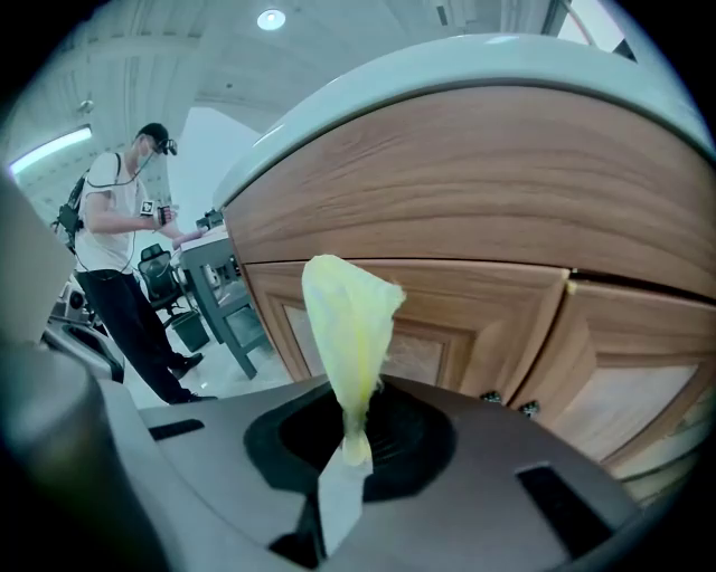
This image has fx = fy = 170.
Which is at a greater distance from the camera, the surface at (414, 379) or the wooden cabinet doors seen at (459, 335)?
surface at (414, 379)
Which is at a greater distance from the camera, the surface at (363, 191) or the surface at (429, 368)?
surface at (429, 368)
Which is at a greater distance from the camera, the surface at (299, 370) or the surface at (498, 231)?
surface at (299, 370)
